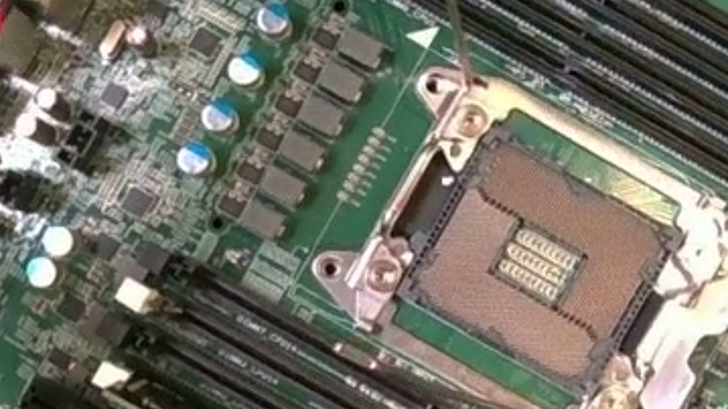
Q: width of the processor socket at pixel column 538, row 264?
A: Roughly 0.058 metres
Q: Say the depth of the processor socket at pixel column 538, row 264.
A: Roughly 0.213 metres
